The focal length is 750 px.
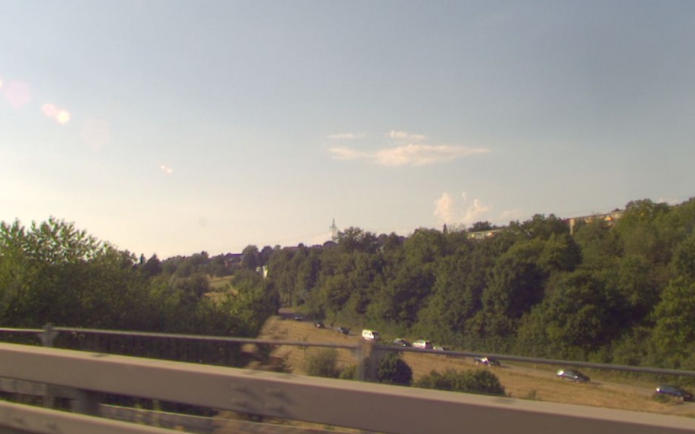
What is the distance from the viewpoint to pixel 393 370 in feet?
260

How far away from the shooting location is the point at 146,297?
46.2 meters

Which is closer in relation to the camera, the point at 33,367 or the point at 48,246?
the point at 33,367

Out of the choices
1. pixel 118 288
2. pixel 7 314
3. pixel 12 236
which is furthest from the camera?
pixel 118 288

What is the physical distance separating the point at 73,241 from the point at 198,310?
8.78 metres

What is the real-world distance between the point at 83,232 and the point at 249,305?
37.8ft

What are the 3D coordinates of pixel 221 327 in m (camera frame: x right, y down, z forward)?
(-7.64, 6.38, 44.53)

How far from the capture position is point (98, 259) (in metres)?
45.7

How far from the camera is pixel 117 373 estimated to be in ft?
126

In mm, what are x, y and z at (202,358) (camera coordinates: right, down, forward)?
(-8357, 7790, 42260)

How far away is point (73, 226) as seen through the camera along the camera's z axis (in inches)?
1792

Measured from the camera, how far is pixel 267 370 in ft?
138

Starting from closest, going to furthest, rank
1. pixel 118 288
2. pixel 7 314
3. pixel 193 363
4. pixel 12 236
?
pixel 7 314, pixel 193 363, pixel 12 236, pixel 118 288

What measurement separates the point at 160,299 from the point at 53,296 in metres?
6.79

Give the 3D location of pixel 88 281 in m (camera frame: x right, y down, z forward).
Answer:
(-15.40, 3.65, 43.24)

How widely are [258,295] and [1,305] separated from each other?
14.7 meters

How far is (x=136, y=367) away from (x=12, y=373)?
6.69 meters

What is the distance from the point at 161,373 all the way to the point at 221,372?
342 centimetres

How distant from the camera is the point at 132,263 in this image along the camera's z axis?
156ft

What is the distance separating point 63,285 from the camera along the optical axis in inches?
1572

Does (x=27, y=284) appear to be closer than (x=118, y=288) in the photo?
Yes

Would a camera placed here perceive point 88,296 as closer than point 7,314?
No

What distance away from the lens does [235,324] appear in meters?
44.7
